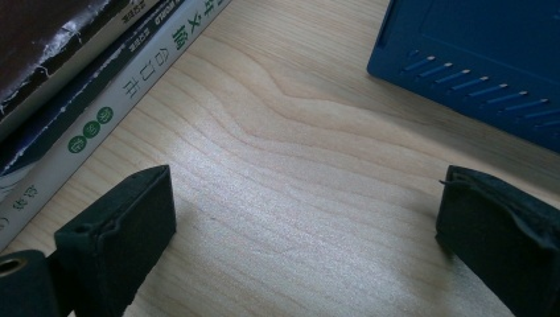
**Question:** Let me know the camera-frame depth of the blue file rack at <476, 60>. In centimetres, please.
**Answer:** 9.6 centimetres.

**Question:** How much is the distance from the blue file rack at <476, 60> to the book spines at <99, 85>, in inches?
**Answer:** 5.1 inches.

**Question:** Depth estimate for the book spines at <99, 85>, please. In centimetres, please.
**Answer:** 10.1 centimetres.

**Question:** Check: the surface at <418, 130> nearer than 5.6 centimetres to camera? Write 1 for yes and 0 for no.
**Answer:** 0

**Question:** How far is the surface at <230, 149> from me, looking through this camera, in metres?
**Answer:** 0.113 metres.

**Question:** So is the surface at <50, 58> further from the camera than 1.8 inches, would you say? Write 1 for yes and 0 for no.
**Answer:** 1

